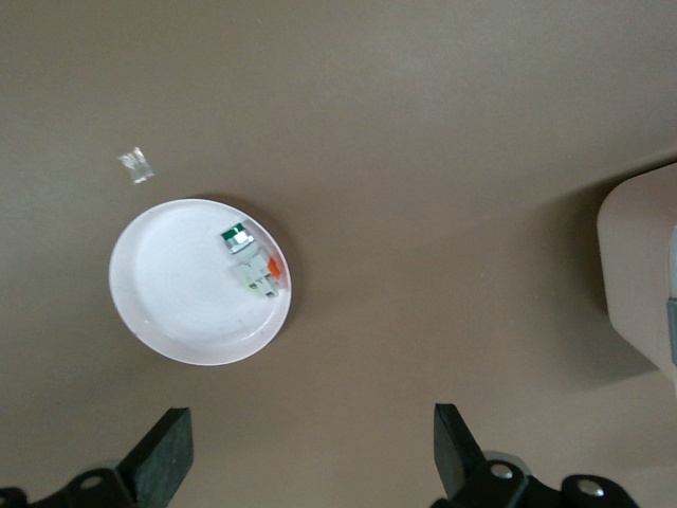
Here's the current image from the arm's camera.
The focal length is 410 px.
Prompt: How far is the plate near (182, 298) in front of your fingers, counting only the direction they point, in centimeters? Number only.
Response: 27.9

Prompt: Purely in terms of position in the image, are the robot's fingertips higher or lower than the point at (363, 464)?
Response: higher

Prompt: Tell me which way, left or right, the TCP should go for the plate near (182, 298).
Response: left

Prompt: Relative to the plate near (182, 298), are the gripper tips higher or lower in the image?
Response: lower

